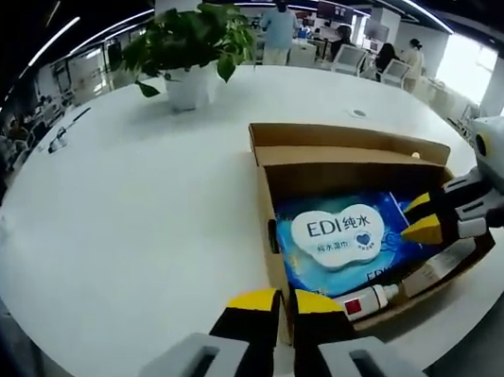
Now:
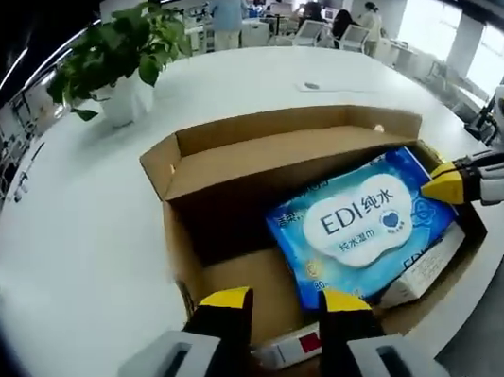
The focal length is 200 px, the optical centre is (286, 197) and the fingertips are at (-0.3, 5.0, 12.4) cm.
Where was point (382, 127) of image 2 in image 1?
[418, 154]
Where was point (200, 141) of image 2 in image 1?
[271, 137]
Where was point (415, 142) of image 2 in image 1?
[443, 168]
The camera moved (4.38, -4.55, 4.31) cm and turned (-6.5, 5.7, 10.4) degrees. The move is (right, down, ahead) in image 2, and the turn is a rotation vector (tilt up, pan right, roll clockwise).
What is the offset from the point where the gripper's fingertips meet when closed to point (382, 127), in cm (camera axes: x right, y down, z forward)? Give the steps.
In image 1: (418, 154)
Lens distortion: too large to triangulate
Estimated depth ≈ 27.0 cm
Right of the camera ≈ 14.9 cm
Down from the camera ≈ -10.9 cm
From the fingertips = (right, down, depth) − fingertips = (14.9, -10.9, 27.0) − (-0.3, 5.0, 12.4) = (15.2, -15.9, 14.6) cm
Between the fingers? no
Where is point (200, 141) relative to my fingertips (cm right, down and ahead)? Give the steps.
In image 1: (271, 137)
Lens distortion: too large to triangulate
Estimated depth ≈ 25.8 cm
Right of the camera ≈ -12.2 cm
Down from the camera ≈ -8.0 cm
From the fingertips = (right, down, depth) − fingertips = (-12.2, -8.0, 25.8) − (-0.3, 5.0, 12.4) = (-11.9, -13.0, 13.4) cm
Between the fingers? no
